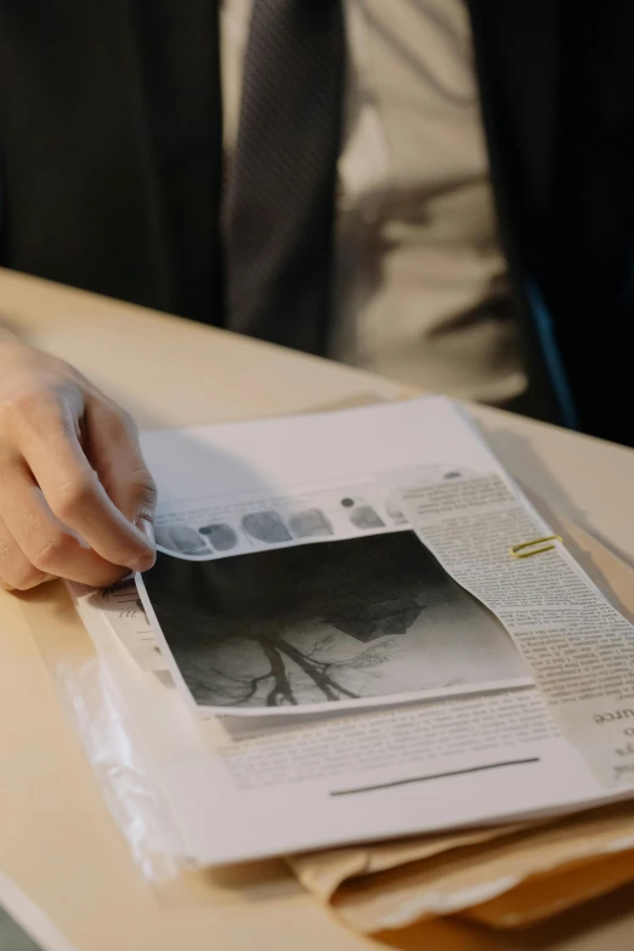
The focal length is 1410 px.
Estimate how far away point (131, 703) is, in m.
0.55
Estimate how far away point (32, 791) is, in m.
0.53
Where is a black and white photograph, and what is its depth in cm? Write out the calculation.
Pixel: (326, 626)
Endpoints: (158, 618), (508, 637)
Size in the image = √((508 - 158)² + (637 - 618)²) = 351 px
Real size ≈ 14.5 cm
Distance = focal length × real size / size in the image = 1410 × 14.5 / 351 = 58.2 cm
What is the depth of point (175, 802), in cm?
50.6
